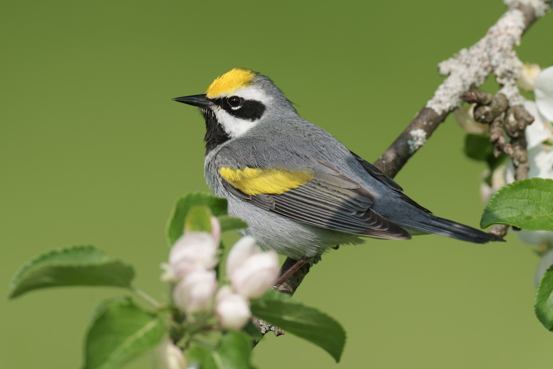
Quick check: how far is the white apple blossom at (251, 268) from the green leaf at (71, 271)?
Options: 2.2 in | 4.9 in | 3.3 in
2.2 in
Depth reading at the green leaf at (71, 271)?
Options: 10.4 in | 5.8 in
10.4 in
How far does the white apple blossom at (251, 268) lie from the point of view of this shot?
Options: 78.9 in | 40.2 in | 20.5 in | 10.5 in
10.5 in
whats closer to the camera point (97, 269) or point (527, 203)
Options: point (97, 269) | point (527, 203)
point (97, 269)
I need to know if point (118, 313) is closer than 5 in to the camera.
Options: No | Yes
No
At what distance from the camera does point (64, 254) appear?
Options: 5.5 in | 2.9 in | 1.5 in | 10.5 in
10.5 in
